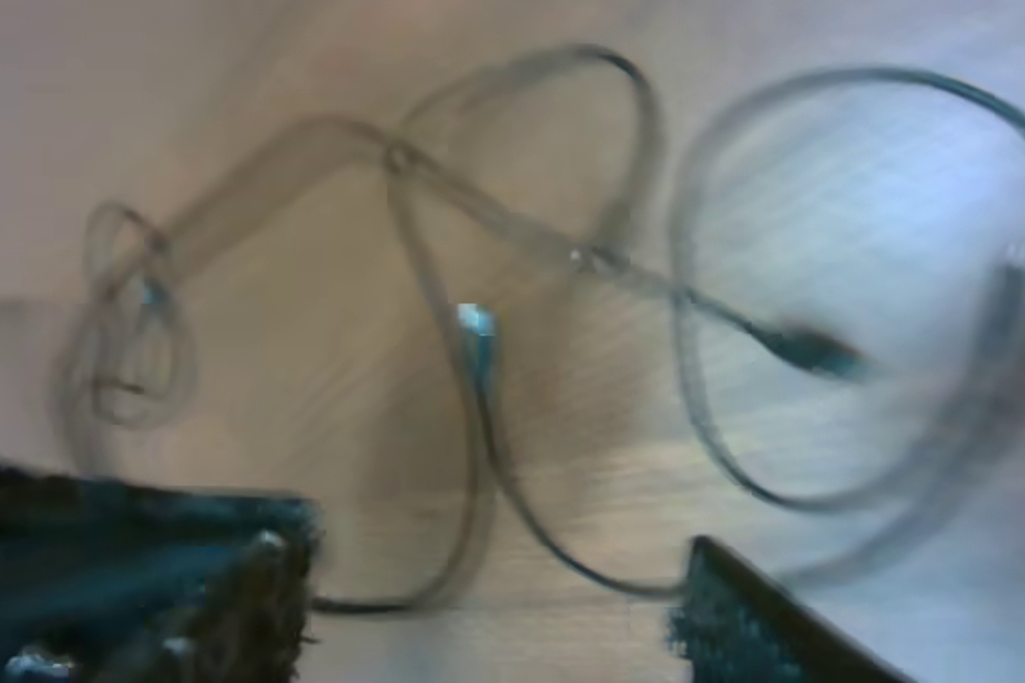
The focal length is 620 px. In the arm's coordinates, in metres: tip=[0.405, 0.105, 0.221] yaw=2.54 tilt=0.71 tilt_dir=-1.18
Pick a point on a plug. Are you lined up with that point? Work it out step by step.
Plug: pixel (809, 350)
Spot straight below the gripper: (799, 390)
Offset right in the image ~ 0.004 m
Offset up in the image ~ 0.019 m
Image right, in the arm's axes = (cos(yaw), sin(yaw)) = (cos(2.54), sin(2.54)) = (-0.824, 0.566)
Image up, in the arm's axes = (-sin(yaw), cos(yaw)) = (-0.566, -0.824)
Move = offset right * image right + offset up * image up = 0.004 * (-0.824, 0.566) + 0.019 * (-0.566, -0.824) = (-0.014, -0.013) m
Goal = tip + move = (0.405, 0.105) + (-0.014, -0.013) = (0.391, 0.092) m
Length of the move = sqrt((-0.014)**2 + (-0.013)**2) = 0.019 m
Lined up (within 0.02 m)? 0.019 < 0.02, so yes
